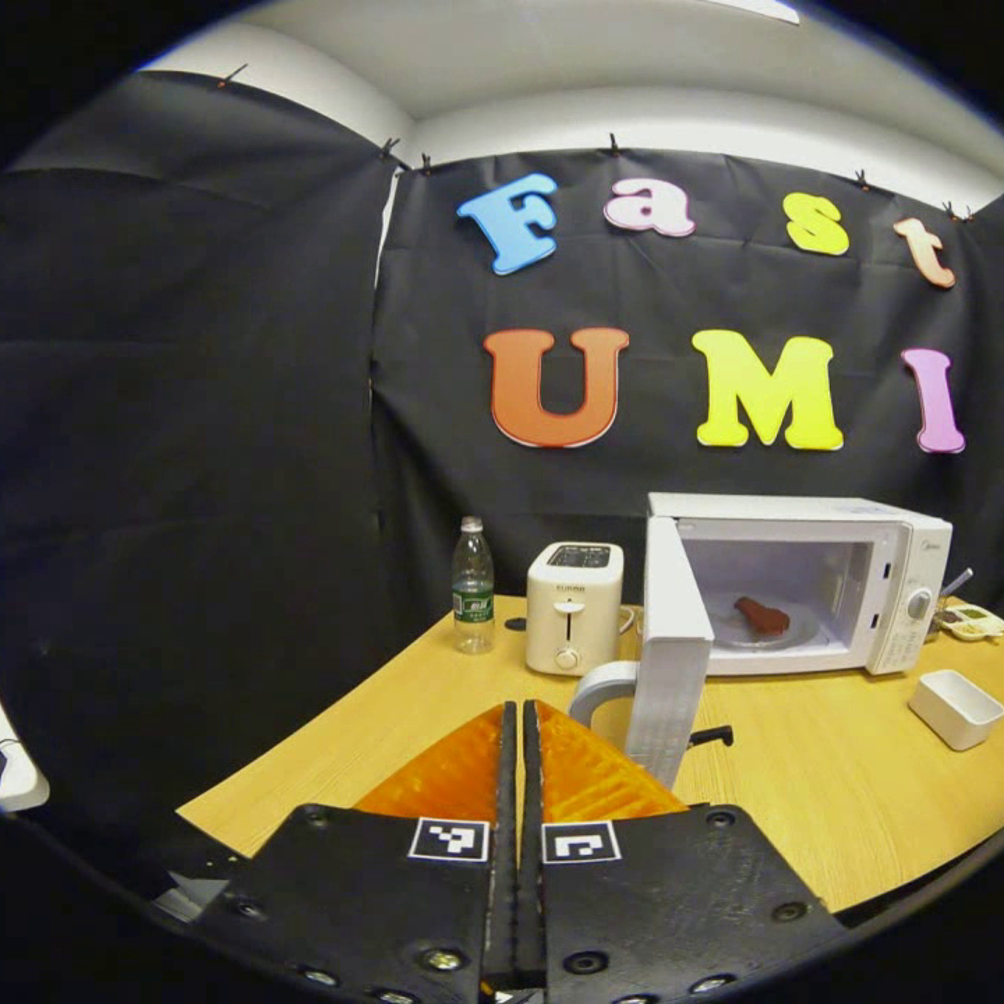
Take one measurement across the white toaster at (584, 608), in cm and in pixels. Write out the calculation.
Physical size ≈ 11.0 cm
Edge pixels: (528, 607), (620, 610)
Size in the image = √((620 − 528)² + (610 − 607)²) = 92 px
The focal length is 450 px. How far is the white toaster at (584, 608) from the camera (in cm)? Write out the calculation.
Depth = focal length × physical size / size in the image = 450 × 11.0 / 92 = 53.8 cm
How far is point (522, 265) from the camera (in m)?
0.88
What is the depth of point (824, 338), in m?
0.77
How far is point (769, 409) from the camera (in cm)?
82.0
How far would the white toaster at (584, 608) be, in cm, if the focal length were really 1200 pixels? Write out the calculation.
Depth = focal length × physical size / size in the image = 1200 × 11.0 / 92 = 143.5 cm
